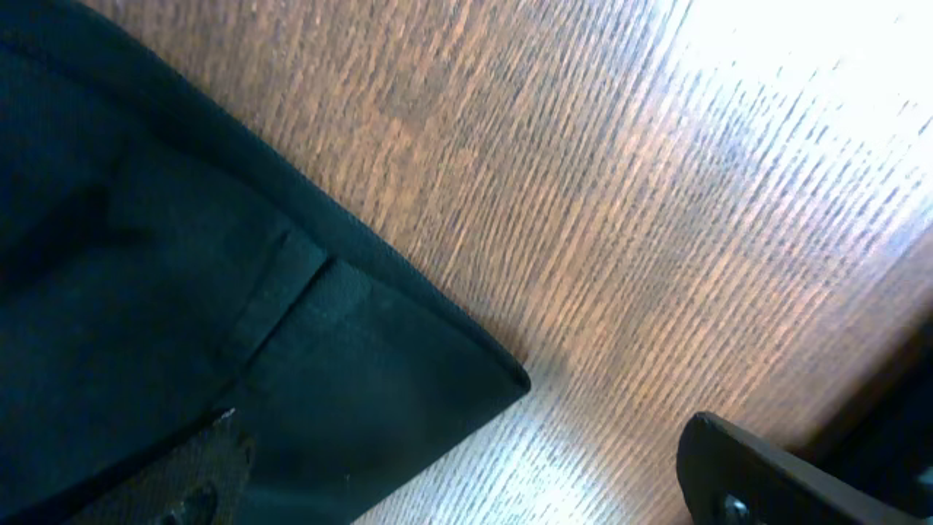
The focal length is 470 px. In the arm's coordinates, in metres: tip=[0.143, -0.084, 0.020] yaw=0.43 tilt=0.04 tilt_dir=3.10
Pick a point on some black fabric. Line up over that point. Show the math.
Black fabric: pixel (206, 293)
Where the gripper would land: (466, 345)
Offset right in the image ≈ -0.067 m
Offset up in the image ≈ 0.014 m
Image right, in the arm's axes = (cos(yaw), sin(yaw)) = (cos(0.43), sin(0.43)) = (0.909, 0.417)
Image up, in the arm's axes = (-sin(yaw), cos(yaw)) = (-0.417, 0.909)
Move = offset right * image right + offset up * image up = -0.067 * (0.909, 0.417) + 0.014 * (-0.417, 0.909) = (-0.067, -0.015) m
New position = tip + move = (0.143, -0.084) + (-0.067, -0.015) = (0.076, -0.099) m
Length of the move = sqrt((-0.067)^2 + (-0.015)^2) = 0.069 m
Lined up to begin with (within 0.02 m)? 0.069 >= 0.02, so no
